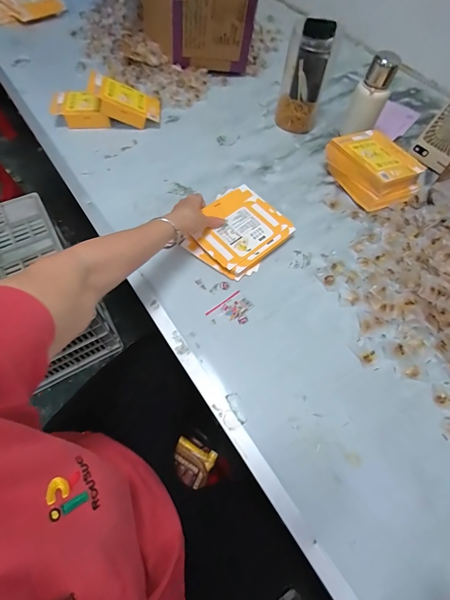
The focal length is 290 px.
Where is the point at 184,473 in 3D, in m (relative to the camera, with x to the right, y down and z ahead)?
(-0.074, 0.318, 0.538)

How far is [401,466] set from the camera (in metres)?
0.418

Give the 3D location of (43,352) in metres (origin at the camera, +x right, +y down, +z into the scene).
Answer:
(-0.164, 0.048, 0.266)

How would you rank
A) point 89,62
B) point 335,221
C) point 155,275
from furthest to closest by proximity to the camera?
point 89,62, point 335,221, point 155,275

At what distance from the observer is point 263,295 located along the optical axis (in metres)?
0.547

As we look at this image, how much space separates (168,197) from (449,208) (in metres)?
0.583

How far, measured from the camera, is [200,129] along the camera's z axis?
30.66 inches

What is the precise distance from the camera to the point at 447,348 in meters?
0.491

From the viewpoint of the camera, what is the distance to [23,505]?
196 mm

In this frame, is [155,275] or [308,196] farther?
[308,196]

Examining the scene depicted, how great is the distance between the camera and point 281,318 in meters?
0.525

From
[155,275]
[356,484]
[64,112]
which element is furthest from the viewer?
[64,112]

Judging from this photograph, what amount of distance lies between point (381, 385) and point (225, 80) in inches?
37.25

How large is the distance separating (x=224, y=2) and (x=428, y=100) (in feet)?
2.197

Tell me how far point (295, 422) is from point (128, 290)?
3.024ft

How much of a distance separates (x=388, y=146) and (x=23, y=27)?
4.070ft

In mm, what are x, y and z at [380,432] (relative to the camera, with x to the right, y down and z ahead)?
(233, 199, 440)

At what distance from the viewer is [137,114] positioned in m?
0.745

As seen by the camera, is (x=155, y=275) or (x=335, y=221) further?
(x=335, y=221)

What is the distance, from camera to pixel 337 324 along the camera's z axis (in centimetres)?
51.9

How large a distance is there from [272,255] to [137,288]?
0.881ft

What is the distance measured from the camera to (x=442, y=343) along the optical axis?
1.628 ft

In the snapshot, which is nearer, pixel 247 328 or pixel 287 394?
pixel 287 394
